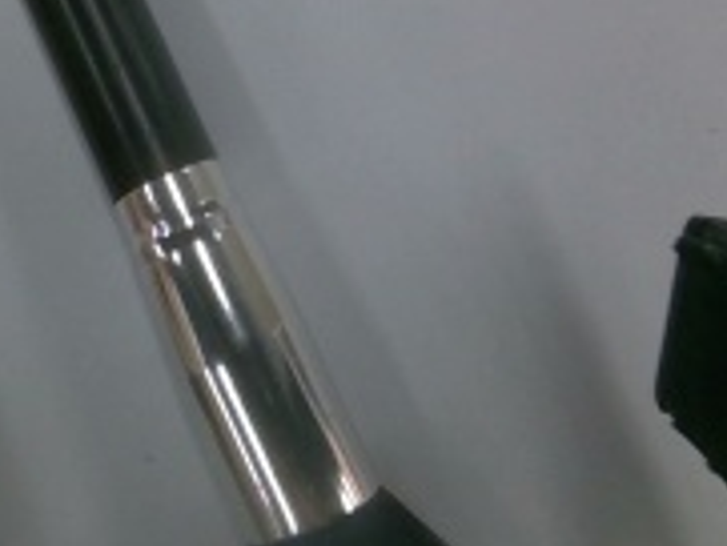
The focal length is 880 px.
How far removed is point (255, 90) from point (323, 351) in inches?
1.65

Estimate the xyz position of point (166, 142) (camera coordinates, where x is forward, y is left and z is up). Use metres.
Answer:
(0.116, 0.027, 0.018)

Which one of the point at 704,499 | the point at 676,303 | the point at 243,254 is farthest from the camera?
the point at 704,499

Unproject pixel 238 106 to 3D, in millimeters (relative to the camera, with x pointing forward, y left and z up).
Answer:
(135, 19, 26)

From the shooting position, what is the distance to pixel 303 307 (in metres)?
0.137

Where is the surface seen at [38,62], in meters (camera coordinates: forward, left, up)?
(0.133, 0.052, 0.034)

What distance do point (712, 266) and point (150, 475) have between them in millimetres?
88

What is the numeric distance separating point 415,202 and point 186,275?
0.039 metres

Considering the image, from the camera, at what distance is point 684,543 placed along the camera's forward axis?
0.142m

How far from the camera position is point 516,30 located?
137 mm

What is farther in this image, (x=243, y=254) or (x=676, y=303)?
(x=243, y=254)

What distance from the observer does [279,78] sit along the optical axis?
13.5 centimetres

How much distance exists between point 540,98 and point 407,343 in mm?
42

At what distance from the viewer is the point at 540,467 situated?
14.0cm

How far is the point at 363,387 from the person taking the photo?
0.454 feet

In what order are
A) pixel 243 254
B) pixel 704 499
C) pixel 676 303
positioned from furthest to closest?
pixel 704 499 → pixel 243 254 → pixel 676 303

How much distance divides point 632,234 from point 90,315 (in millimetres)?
83

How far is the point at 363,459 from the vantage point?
124 millimetres

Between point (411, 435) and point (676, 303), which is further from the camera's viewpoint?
point (411, 435)

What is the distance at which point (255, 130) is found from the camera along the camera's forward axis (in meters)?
0.136

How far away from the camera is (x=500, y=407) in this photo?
0.458 ft

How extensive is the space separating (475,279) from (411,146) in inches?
0.88
